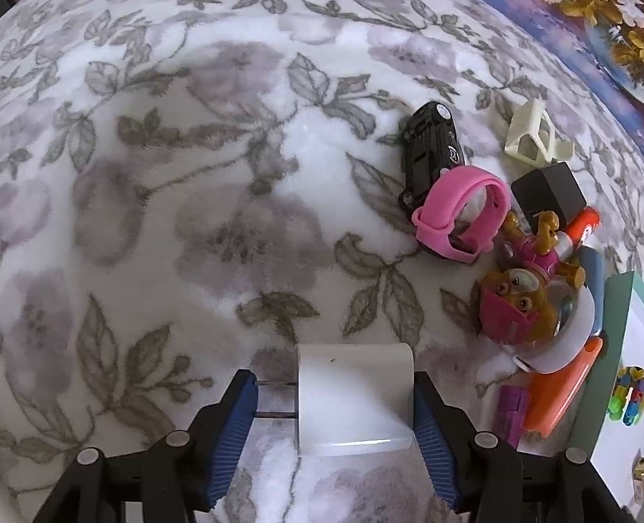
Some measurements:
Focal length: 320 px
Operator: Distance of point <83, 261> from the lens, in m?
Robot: 0.130
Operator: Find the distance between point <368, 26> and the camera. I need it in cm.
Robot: 18.9
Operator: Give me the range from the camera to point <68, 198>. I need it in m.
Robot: 0.135
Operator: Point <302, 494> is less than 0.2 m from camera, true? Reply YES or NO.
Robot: YES
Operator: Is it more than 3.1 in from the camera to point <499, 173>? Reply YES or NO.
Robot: YES
